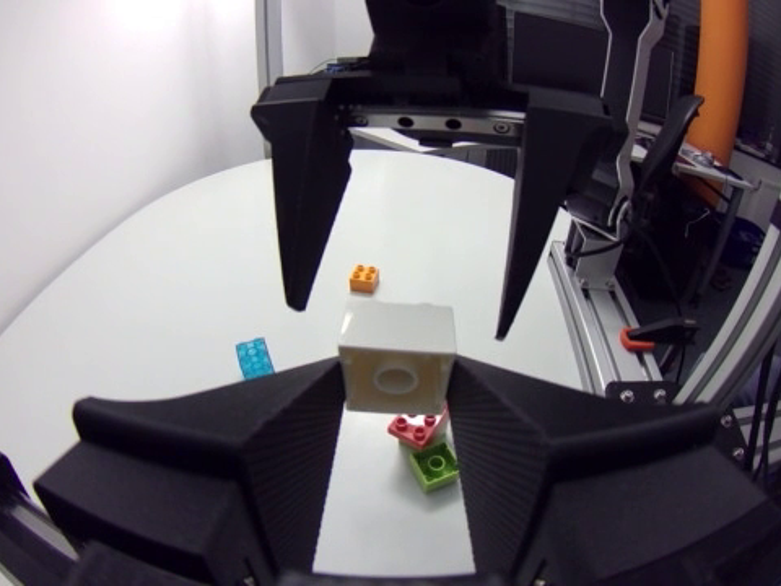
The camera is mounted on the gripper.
If this photo were flipped left-to-right, would the blue brick at [253, 350] appear to the left or right of the white duplo block at [397, 342]?
a) right
b) left
=> a
If a detector's box for the white duplo block at [397, 342] landed squarely on the blue brick at [253, 350], is the box displaced to the left or right of where it belongs?
a) right
b) left
=> b
If the camera may only move in a straight line, which of the white duplo block at [397, 342] or the orange brick at [365, 275] is the longer trip to bump?
a) the orange brick
b) the white duplo block
=> a
Would the orange brick at [365, 275] need a longer hook than the white duplo block at [397, 342] to pull it in to the camera?
a) no
b) yes
=> b
